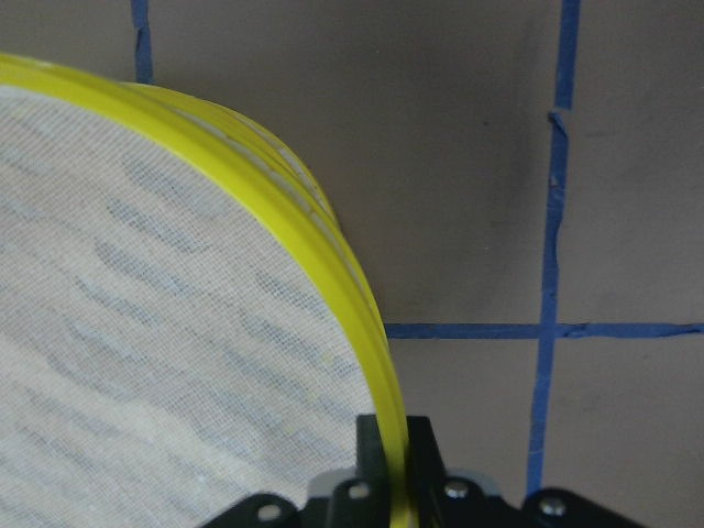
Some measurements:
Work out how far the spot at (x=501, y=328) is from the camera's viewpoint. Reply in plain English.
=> In camera coordinates, the spot at (x=501, y=328) has a depth of 32.0 cm.
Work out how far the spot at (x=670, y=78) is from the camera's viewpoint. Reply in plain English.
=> In camera coordinates, the spot at (x=670, y=78) has a depth of 28.5 cm.
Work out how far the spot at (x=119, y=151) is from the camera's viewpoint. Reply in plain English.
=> In camera coordinates, the spot at (x=119, y=151) has a depth of 14.0 cm.
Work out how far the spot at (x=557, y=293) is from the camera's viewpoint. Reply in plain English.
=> In camera coordinates, the spot at (x=557, y=293) has a depth of 31.4 cm.
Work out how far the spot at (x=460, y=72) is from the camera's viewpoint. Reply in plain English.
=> In camera coordinates, the spot at (x=460, y=72) has a depth of 28.9 cm.
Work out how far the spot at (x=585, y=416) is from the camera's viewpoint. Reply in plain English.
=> In camera coordinates, the spot at (x=585, y=416) has a depth of 33.0 cm.
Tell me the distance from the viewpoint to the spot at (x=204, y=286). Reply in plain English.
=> The estimated depth of the spot at (x=204, y=286) from the camera is 15.8 cm.
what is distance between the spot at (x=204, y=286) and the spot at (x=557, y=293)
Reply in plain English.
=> The vector from the spot at (x=204, y=286) to the spot at (x=557, y=293) has a length of 23.1 cm.
